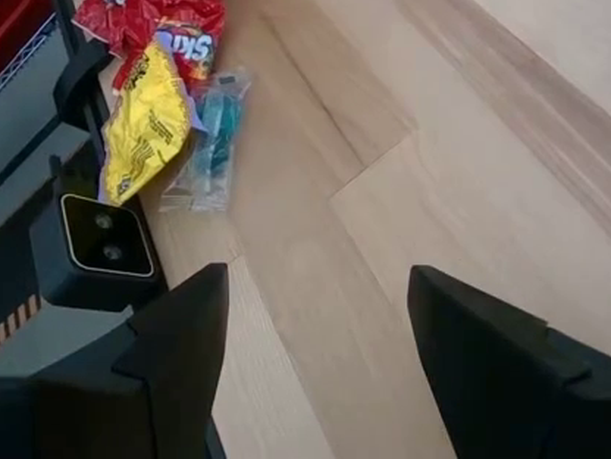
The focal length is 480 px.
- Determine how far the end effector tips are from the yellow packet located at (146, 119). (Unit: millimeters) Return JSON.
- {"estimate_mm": 161}
